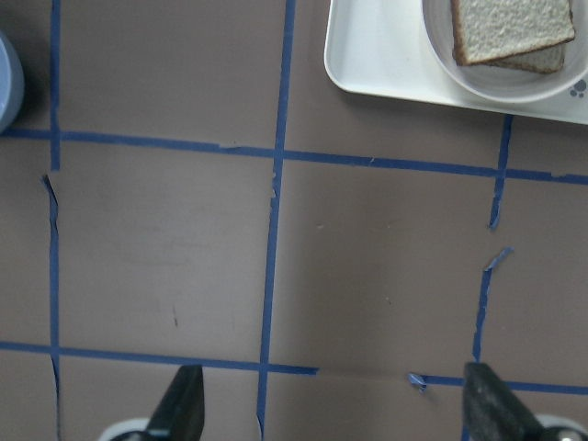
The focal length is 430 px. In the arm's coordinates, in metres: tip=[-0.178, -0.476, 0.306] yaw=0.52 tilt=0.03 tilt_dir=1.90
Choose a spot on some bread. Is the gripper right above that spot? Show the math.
Bread: pixel (492, 29)
Going straight down, the gripper lands at: (308, 251)
Gap right in the image ≈ 0.181 m
Gap up in the image ≈ 0.217 m
Image right, in the arm's axes = (cos(yaw), sin(yaw)) = (cos(0.52), sin(0.52)) = (0.868, 0.497)
Image up, in the arm's axes = (-sin(yaw), cos(yaw)) = (-0.497, 0.868)
Move = gap right · image right + gap up · image up = 0.181 · (0.868, 0.497) + 0.217 · (-0.497, 0.868) = (0.049, 0.278) m
Target = tip + move = (-0.178, -0.476) + (0.049, 0.278) = (-0.129, -0.198) m
Length of the move = √(0.049² + 0.278²) = 0.282 m
Lined up (within 0.02 m)? 0.282 ≥ 0.02, so no
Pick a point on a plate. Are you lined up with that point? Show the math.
Plate: pixel (501, 84)
Going straight down, the gripper lands at: (308, 251)
Gap right in the image ≈ 0.205 m
Gap up in the image ≈ 0.172 m
Image right, in the arm's axes = (cos(yaw), sin(yaw)) = (cos(0.52), sin(0.52)) = (0.868, 0.497)
Image up, in the arm's axes = (-sin(yaw), cos(yaw)) = (-0.497, 0.868)
Move = gap right · image right + gap up · image up = 0.205 · (0.868, 0.497) + 0.172 · (-0.497, 0.868) = (0.092, 0.251) m
Target = tip + move = (-0.178, -0.476) + (0.092, 0.251) = (-0.086, -0.225) m
Length of the move = √(0.092² + 0.251²) = 0.267 m
Lined up (within 0.02 m)? 0.267 ≥ 0.02, so no
